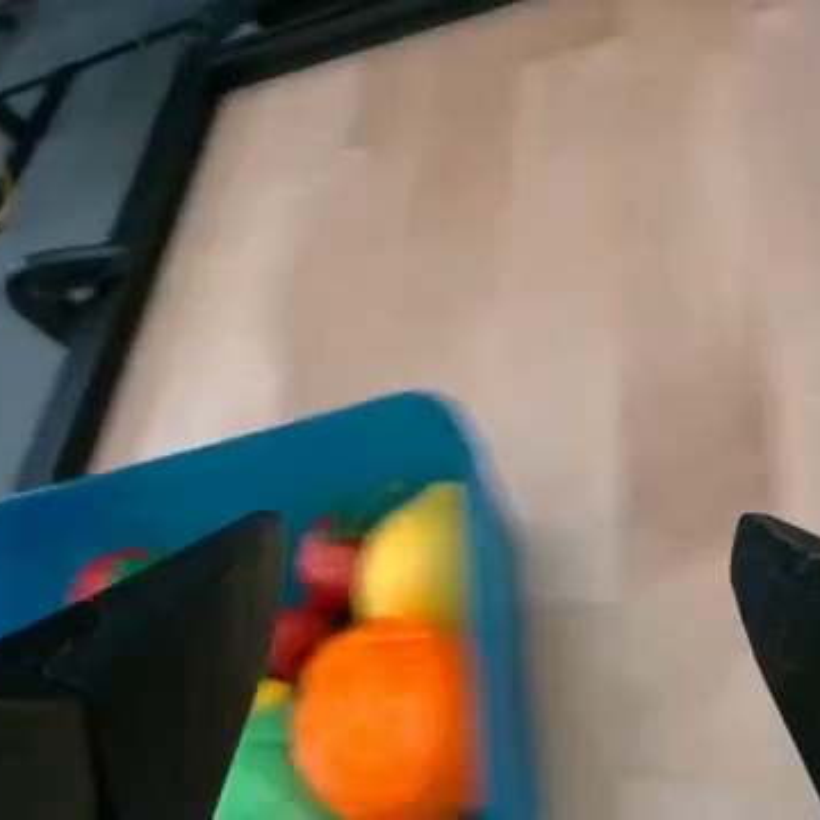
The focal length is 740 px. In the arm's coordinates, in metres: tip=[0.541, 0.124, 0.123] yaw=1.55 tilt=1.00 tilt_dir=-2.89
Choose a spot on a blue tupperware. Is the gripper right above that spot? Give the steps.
Blue tupperware: pixel (315, 465)
Where the gripper would land: (657, 715)
Error right in the image ≈ -0.082 m
Error up in the image ≈ 0.067 m
Image right, in the arm's axes = (cos(yaw), sin(yaw)) = (cos(1.55), sin(1.55)) = (0.021, 1.000)
Image up, in the arm's axes = (-sin(yaw), cos(yaw)) = (-1.000, 0.021)
Move = error right * image right + error up * image up = -0.082 * (0.021, 1.000) + 0.067 * (-1.000, 0.021) = (-0.069, -0.081) m
New position = tip + move = (0.541, 0.124) + (-0.069, -0.081) = (0.472, 0.043) m
Distance to move = sqrt((-0.069)^2 + (-0.081)^2) = 0.106 m
Lined up (within 0.02 m)? 0.106 >= 0.02, so no
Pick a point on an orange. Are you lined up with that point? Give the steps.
Orange: pixel (386, 704)
Where the gripper would land: (657, 715)
Error right in the image ≈ -0.052 m
Error up in the image ≈ -0.005 m
Image right, in the arm's axes = (cos(yaw), sin(yaw)) = (cos(1.55), sin(1.55)) = (0.021, 1.000)
Image up, in the arm's axes = (-sin(yaw), cos(yaw)) = (-1.000, 0.021)
Move = error right * image right + error up * image up = -0.052 * (0.021, 1.000) + (-0.005) * (-1.000, 0.021) = (0.004, -0.052) m
New position = tip + move = (0.541, 0.124) + (0.004, -0.052) = (0.545, 0.072) m
Distance to move = sqrt(0.004^2 + (-0.052)^2) = 0.052 m
Lined up (within 0.02 m)? 0.052 >= 0.02, so no
